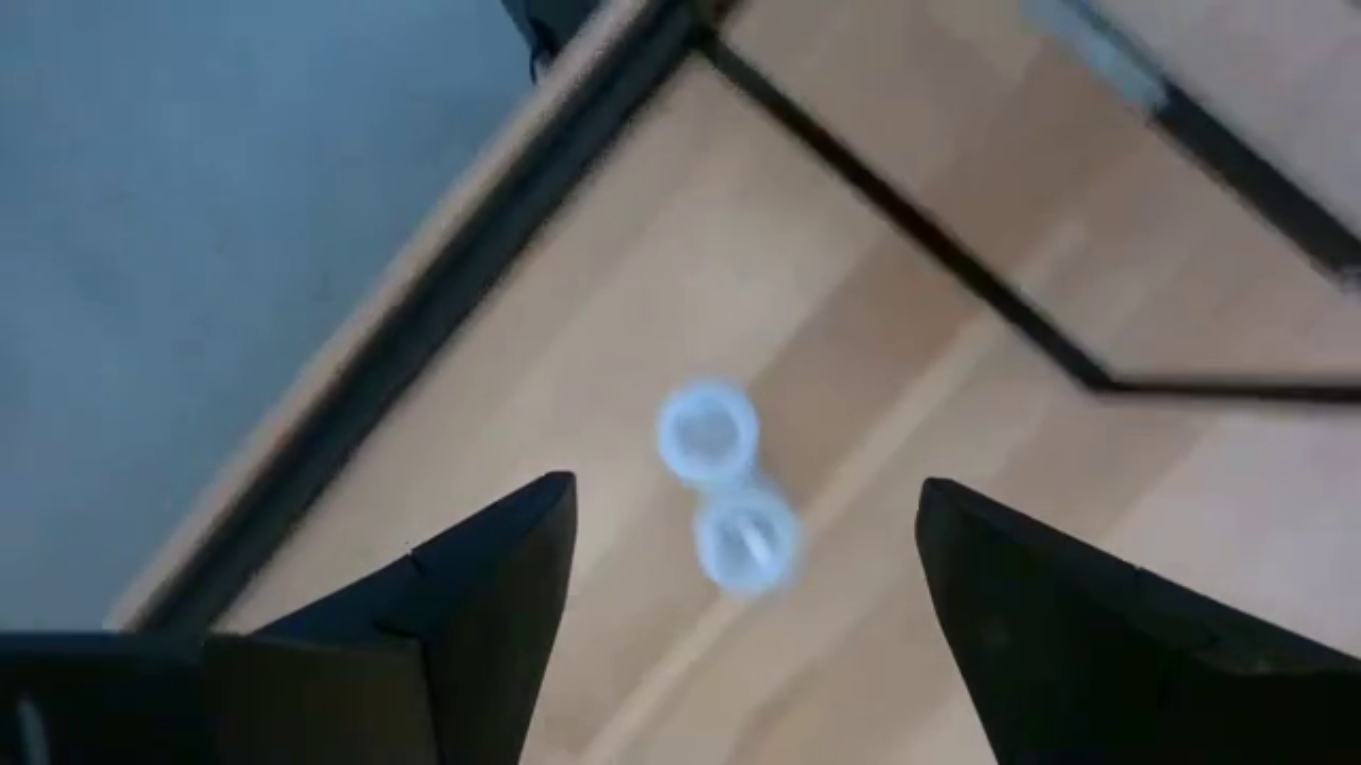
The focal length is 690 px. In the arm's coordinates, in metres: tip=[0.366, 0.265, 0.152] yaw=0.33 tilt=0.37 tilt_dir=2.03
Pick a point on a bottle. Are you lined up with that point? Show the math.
Bottle: pixel (719, 479)
Where the gripper would land: (738, 459)
Offset right in the picture ≈ -0.005 m
Offset up in the picture ≈ -0.006 m
Picture right, in the arm's axes = (cos(yaw), sin(yaw)) = (cos(0.33), sin(0.33)) = (0.946, 0.324)
Picture up, in the arm's axes = (-sin(yaw), cos(yaw)) = (-0.324, 0.946)
Move = offset right * picture right + offset up * picture up = -0.005 * (0.946, 0.324) + (-0.006) * (-0.324, 0.946) = (-0.003, -0.007) m
New position = tip + move = (0.366, 0.265) + (-0.003, -0.007) = (0.363, 0.258) m
Distance to move = sqrt((-0.003)^2 + (-0.007)^2) = 0.008 m
Lined up (within 0.02 m)? 0.008 < 0.02, so yes
